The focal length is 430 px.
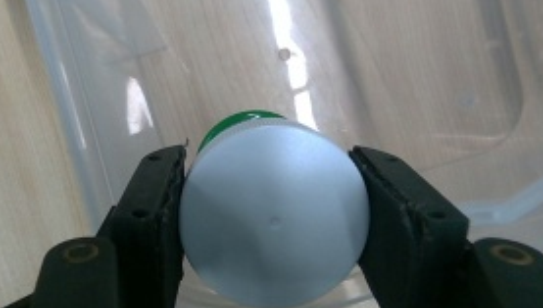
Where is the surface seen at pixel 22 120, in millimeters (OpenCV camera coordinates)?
(-120, -16, 194)

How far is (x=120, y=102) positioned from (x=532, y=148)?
0.20 metres

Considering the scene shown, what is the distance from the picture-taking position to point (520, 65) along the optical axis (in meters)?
0.22

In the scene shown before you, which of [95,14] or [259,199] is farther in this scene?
[95,14]

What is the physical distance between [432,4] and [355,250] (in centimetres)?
16.5

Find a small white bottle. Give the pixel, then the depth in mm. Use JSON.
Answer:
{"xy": [271, 212], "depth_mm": 86}

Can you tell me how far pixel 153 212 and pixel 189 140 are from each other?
133 millimetres

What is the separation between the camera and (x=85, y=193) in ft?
0.65

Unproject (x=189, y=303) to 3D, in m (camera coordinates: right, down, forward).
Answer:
(-0.041, 0.073, 0.206)

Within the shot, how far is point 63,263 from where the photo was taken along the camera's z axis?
6.3 cm

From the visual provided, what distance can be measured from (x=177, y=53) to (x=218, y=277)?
0.14 m

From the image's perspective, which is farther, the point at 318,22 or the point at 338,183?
the point at 318,22

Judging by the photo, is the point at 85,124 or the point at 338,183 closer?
the point at 338,183

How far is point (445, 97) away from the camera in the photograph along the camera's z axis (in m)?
0.21

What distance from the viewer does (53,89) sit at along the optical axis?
0.639ft

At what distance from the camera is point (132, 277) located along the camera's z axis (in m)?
0.07

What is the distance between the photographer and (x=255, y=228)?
8.6cm

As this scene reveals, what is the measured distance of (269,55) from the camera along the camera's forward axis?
205 millimetres
